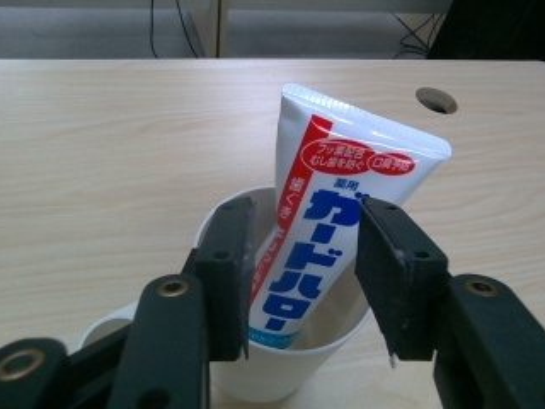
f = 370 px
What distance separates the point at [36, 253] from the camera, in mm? 232
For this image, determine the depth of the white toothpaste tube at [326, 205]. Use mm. 117
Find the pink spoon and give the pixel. No pink spoon visible
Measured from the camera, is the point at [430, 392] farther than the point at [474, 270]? No
